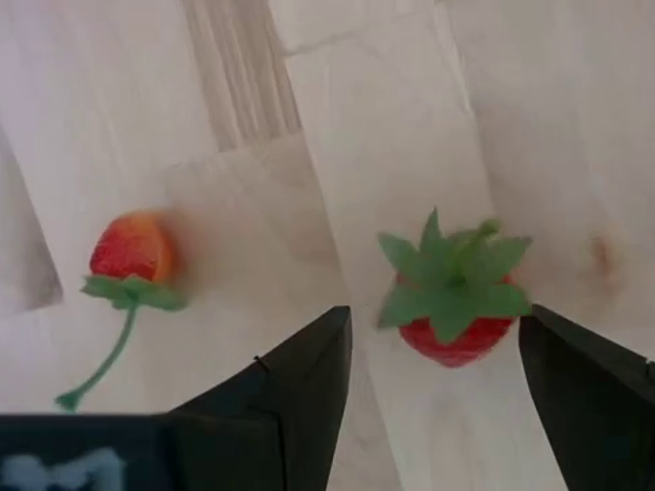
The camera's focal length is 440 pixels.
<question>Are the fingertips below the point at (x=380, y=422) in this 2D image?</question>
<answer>No.</answer>
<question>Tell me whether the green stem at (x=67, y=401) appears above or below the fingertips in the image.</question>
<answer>Below.</answer>
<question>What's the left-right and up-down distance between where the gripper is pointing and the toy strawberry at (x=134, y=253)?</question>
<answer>Left 8.2 centimetres, up 1.2 centimetres.</answer>
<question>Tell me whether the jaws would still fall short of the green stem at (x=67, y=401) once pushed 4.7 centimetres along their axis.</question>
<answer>No.</answer>
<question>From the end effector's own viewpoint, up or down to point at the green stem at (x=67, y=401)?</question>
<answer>Down.</answer>
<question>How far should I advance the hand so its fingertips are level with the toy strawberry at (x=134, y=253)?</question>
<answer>1.7 centimetres.</answer>
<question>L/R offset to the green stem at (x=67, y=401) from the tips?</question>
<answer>Left 12.2 centimetres.</answer>
